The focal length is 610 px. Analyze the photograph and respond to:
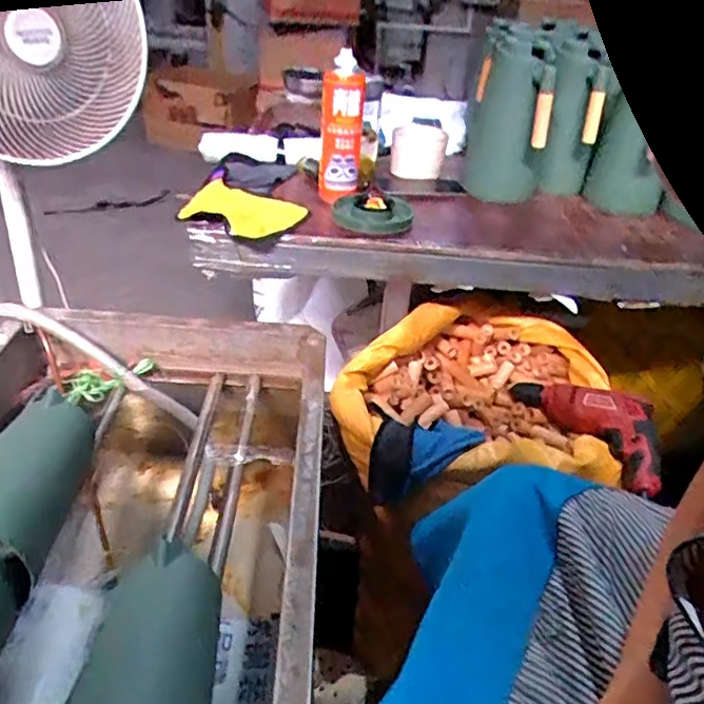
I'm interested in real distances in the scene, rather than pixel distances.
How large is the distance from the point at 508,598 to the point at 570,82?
0.890 meters

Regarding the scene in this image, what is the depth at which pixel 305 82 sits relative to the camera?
4.782ft

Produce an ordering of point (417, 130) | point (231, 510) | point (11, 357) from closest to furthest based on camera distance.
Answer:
point (231, 510), point (11, 357), point (417, 130)

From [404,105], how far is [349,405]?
752 mm

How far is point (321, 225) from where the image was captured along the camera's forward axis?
0.919 meters

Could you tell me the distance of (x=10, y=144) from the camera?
1.070 metres

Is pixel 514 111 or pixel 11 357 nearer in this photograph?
pixel 11 357

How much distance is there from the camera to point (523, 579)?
523mm

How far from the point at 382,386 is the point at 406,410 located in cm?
5.4

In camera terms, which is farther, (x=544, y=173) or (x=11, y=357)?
(x=544, y=173)

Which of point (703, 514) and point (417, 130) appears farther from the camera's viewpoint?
point (417, 130)

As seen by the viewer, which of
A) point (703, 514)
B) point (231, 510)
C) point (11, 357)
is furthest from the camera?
point (11, 357)

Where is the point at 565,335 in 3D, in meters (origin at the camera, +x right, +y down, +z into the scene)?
(0.355, -0.027, 1.010)

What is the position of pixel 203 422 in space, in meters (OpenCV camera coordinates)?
(-0.234, 0.111, 0.958)

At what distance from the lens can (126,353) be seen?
982 millimetres

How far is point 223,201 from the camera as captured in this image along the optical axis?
99.3 cm

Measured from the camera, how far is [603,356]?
1.362 metres

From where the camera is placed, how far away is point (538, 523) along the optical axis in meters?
0.561

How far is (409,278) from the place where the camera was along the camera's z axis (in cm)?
93.3

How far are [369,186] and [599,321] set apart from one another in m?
0.627

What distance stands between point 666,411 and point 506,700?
106.0 centimetres

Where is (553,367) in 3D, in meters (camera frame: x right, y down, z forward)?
(0.341, 0.026, 1.025)

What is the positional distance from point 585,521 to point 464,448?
0.786 feet
